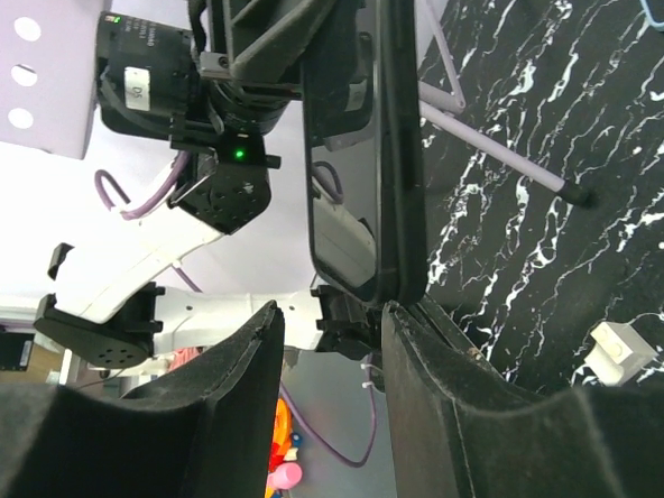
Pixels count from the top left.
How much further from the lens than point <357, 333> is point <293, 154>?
Approx. 21.1cm.
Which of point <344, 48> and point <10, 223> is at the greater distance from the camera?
Point <10, 223>.
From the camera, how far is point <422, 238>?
Approx. 14.8cm.
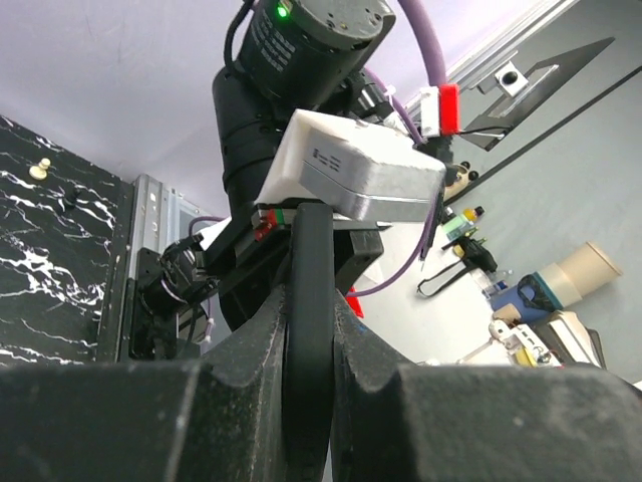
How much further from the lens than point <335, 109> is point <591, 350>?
Approx. 162.1cm.
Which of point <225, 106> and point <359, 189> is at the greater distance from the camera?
Point <225, 106>.
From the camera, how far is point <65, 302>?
Approx. 49.6cm.
